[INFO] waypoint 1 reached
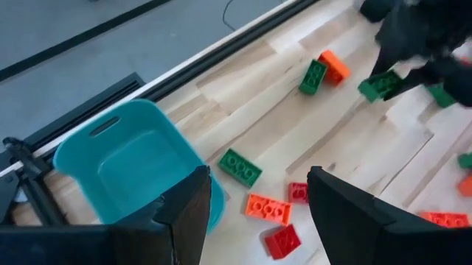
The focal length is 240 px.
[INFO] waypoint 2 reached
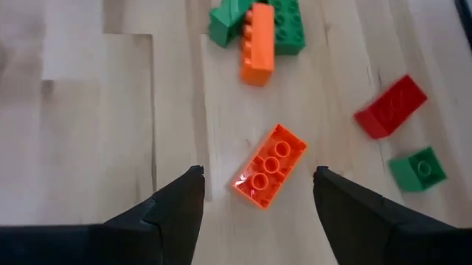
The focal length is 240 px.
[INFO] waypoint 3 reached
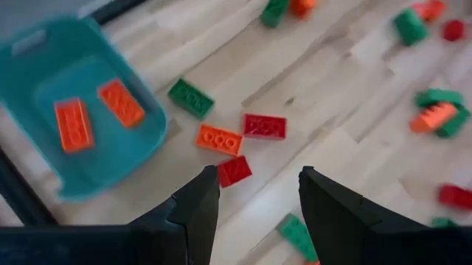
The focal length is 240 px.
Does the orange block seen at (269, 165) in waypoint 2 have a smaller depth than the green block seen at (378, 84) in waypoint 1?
Yes
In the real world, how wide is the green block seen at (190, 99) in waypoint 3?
About 1.4 in
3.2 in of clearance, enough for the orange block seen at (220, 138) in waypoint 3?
Yes
